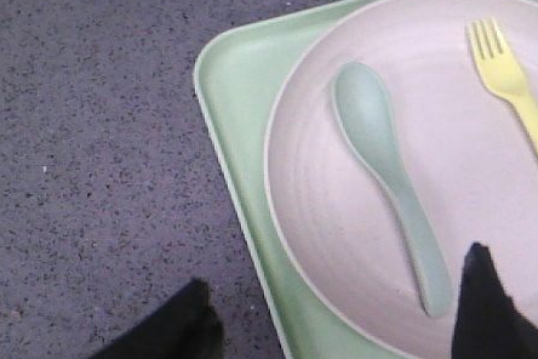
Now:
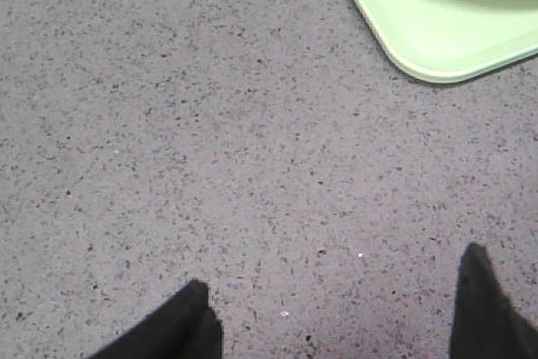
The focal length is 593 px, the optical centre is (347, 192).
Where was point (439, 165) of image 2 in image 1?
out of view
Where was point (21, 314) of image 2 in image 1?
out of view
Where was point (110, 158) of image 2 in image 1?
out of view
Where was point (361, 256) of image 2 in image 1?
out of view
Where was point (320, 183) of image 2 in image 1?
out of view
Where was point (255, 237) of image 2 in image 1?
out of view
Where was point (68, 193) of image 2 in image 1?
out of view
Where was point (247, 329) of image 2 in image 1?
out of view
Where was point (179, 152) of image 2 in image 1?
out of view
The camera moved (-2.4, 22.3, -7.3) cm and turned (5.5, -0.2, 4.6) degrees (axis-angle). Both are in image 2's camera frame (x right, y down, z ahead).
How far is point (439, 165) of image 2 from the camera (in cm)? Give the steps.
In image 1: out of view, so can't triangulate
Estimated depth: about 31.8 cm
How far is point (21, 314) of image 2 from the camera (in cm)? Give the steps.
In image 1: out of view, so can't triangulate
Estimated depth: about 27.1 cm
